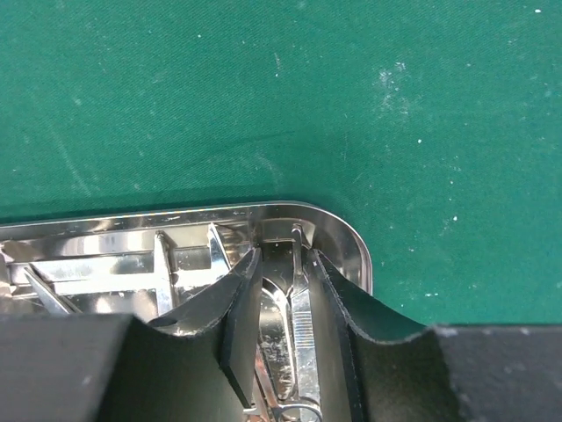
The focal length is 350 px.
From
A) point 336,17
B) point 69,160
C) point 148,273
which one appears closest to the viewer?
point 336,17

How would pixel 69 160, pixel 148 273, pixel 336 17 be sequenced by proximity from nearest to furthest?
pixel 336 17 → pixel 69 160 → pixel 148 273

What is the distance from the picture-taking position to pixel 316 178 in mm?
134

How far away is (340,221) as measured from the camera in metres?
0.141

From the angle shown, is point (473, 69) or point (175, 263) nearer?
point (473, 69)

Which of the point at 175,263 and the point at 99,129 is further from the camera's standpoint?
the point at 175,263

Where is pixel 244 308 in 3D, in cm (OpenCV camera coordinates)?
(-1.2, 2.5, 9.3)

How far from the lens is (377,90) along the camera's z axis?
12.0 centimetres

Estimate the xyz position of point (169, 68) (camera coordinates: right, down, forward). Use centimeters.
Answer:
(-4.1, -5.1, 11.9)

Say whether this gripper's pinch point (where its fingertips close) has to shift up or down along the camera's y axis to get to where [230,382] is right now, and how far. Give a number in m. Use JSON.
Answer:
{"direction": "down", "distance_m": 0.018}

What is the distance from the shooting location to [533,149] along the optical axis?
0.127 meters

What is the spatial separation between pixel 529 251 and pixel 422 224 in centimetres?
4.8

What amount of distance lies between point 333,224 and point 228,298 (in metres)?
0.064

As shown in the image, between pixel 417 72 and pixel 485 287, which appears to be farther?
pixel 485 287

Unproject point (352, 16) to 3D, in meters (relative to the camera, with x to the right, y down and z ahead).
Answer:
(0.021, -0.065, 0.111)

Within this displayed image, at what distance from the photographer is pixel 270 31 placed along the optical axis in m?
0.113

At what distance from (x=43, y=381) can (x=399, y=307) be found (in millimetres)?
150

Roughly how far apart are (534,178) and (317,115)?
0.088m

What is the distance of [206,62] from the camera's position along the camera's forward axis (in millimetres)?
118

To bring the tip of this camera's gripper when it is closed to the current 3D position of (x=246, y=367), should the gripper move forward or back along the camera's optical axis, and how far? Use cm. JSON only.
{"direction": "back", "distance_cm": 5.4}

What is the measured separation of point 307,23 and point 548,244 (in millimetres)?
131

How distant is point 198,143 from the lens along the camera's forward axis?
13.0 centimetres

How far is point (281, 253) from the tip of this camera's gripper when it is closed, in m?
0.002

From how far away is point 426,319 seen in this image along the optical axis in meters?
0.161

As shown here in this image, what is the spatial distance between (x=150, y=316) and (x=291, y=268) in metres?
0.071

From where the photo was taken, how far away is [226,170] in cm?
13.4

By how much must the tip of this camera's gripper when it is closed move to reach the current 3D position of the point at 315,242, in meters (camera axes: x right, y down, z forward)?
(0.013, -0.007, -0.003)
